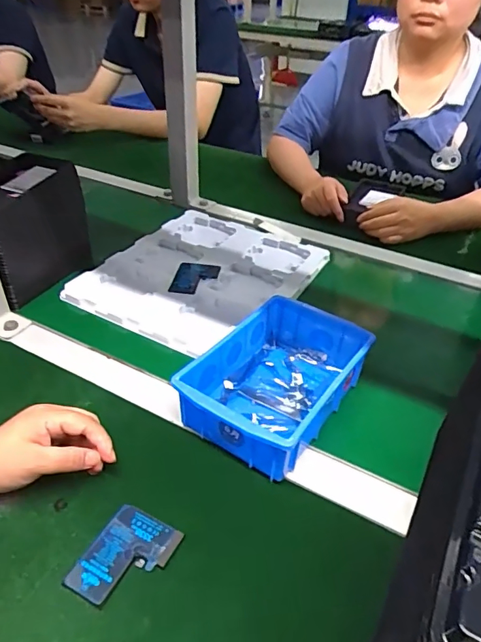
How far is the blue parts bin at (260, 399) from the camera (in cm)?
49.7
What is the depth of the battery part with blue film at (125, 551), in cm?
37.1
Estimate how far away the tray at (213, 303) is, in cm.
70.5
